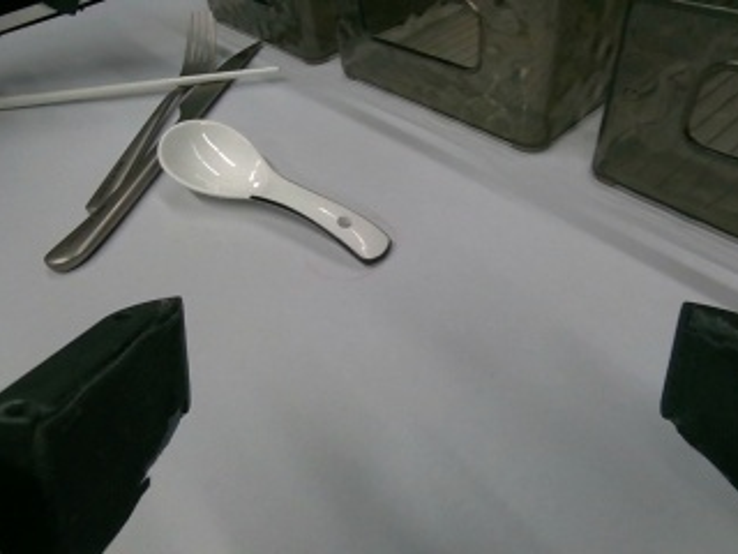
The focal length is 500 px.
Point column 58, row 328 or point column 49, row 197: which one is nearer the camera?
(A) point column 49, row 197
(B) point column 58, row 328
B
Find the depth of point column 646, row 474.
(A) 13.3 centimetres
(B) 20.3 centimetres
A
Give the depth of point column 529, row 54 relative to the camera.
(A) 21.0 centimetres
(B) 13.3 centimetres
A
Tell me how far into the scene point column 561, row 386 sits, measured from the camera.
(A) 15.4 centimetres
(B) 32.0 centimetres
A
